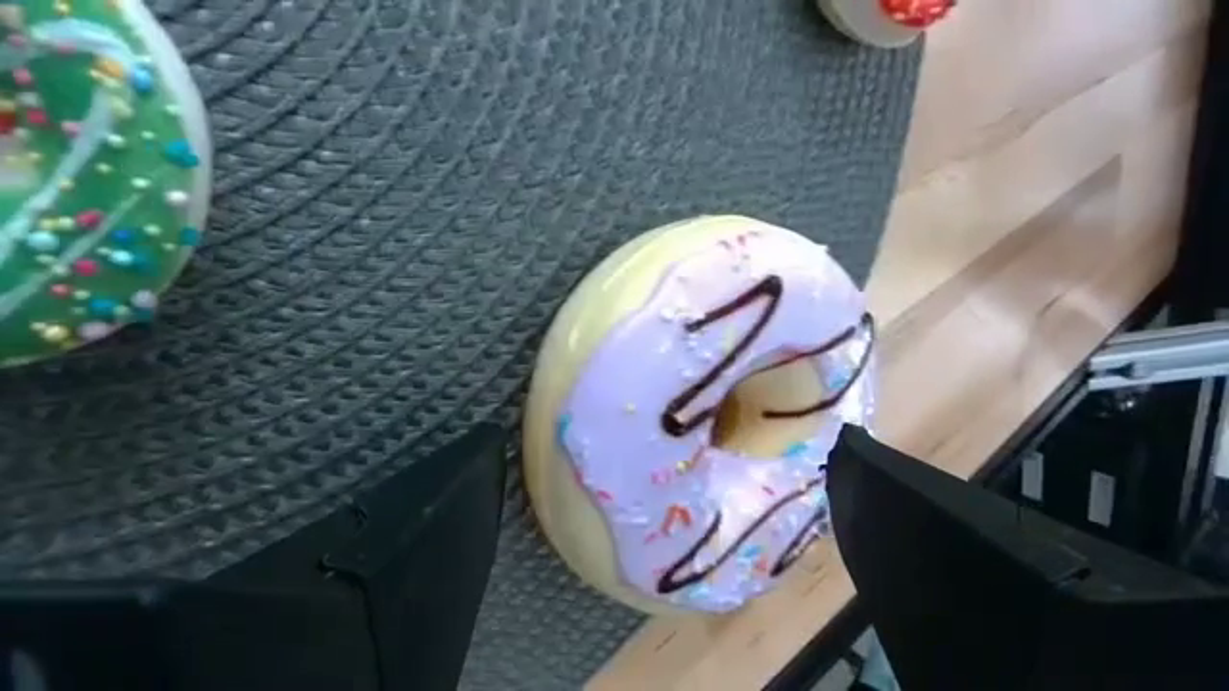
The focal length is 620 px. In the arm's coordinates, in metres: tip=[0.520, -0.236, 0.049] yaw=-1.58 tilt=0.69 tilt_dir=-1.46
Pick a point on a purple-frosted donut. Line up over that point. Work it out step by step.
Purple-frosted donut: at (709, 411)
Going straight down, the gripper lands at: (663, 453)
Error right in the picture ≈ 0.010 m
Error up in the picture ≈ 0.006 m
Picture right, in the arm's axes = (cos(yaw), sin(yaw)) = (cos(-1.58), sin(-1.58)) = (-0.009, -1.000)
Picture up, in the arm's axes = (-sin(yaw), cos(yaw)) = (1.000, -0.009)
Move = error right × picture right + error up × picture up = 0.010 × (-0.009, -1.000) + 0.006 × (1.000, -0.009) = (0.006, -0.010) m
Goal = tip + move = (0.520, -0.236) + (0.006, -0.010) = (0.526, -0.246) m
Distance to move = √(0.006² + (-0.010)²) = 0.012 m
Already lined up (within 0.02 m)? 0.012 < 0.02, so yes
